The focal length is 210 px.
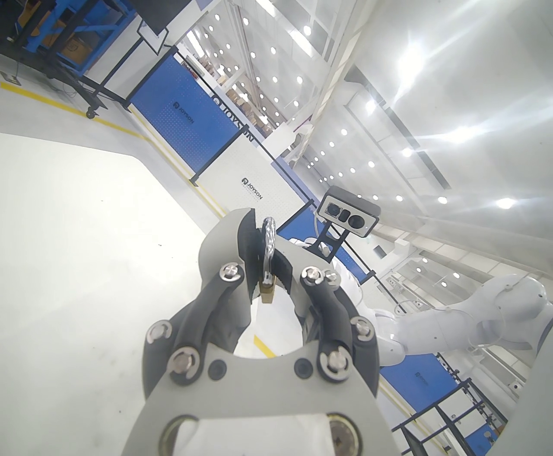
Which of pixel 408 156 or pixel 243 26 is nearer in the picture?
pixel 408 156

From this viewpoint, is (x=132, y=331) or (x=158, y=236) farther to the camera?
(x=158, y=236)

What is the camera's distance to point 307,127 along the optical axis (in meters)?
6.149

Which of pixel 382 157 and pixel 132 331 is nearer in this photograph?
pixel 132 331

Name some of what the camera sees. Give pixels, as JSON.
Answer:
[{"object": "steel shackle", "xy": [268, 241]}]

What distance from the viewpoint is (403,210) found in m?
5.998

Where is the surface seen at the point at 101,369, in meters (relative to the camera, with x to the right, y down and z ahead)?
(-0.181, 0.154, 0.209)

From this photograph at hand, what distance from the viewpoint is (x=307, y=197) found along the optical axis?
10.410ft

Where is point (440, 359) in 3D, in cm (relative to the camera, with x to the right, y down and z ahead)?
(313.2, 239.2, 351.6)

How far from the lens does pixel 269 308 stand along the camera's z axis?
244.9 cm

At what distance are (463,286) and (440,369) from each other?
2.507 meters

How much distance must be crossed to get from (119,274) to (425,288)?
7008 mm

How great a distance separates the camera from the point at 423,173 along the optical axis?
4.330 metres

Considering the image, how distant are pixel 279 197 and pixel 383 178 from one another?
4.005 metres

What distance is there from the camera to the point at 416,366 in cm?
354.1

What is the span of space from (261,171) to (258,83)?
5.024 metres

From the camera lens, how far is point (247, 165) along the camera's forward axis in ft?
10.329

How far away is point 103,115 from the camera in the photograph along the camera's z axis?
2249 millimetres
